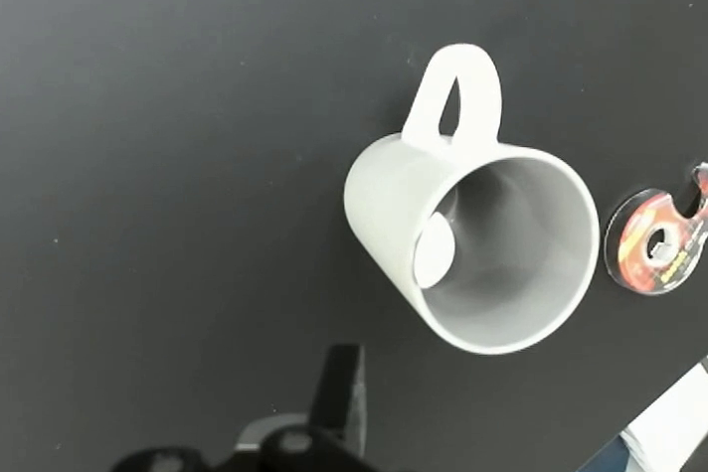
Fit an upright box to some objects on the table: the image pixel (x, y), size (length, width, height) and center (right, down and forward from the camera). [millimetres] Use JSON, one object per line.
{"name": "white mug", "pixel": [493, 244], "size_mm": [111, 84, 129], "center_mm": [51, -19, 345]}

